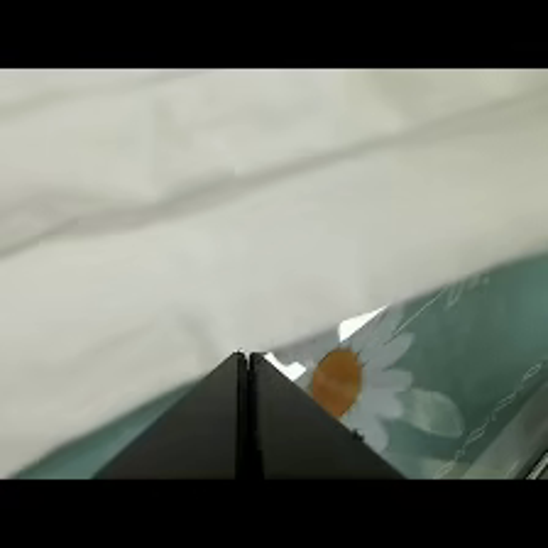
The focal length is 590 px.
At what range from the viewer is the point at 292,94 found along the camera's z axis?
0.280 m

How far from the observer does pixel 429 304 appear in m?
0.357

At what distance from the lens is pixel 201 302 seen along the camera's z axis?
268 mm

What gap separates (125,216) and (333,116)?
0.121 meters

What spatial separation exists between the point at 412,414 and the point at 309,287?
121mm

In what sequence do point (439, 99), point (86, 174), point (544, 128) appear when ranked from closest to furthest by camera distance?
point (86, 174) → point (439, 99) → point (544, 128)

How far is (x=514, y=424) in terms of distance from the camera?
430 millimetres

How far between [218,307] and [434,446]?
194 mm

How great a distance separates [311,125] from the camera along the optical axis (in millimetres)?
290

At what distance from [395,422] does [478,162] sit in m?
0.168

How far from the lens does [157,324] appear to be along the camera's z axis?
258mm

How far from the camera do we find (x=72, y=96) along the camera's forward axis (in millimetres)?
224

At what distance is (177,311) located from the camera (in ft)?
0.860

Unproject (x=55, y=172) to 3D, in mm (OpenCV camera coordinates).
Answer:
(-77, -43, 225)

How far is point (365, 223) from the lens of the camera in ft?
1.045

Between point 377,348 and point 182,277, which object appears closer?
point 182,277

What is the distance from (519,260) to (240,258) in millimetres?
228

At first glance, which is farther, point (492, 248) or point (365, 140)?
point (492, 248)

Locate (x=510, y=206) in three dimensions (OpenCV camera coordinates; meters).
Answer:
(0.169, -0.051, 0.389)

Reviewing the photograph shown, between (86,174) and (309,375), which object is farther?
(309,375)

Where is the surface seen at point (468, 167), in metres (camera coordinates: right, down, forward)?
(0.130, -0.071, 0.360)

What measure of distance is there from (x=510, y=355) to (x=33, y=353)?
12.76 inches

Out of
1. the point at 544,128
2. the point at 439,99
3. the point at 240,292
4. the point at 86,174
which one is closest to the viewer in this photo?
the point at 86,174
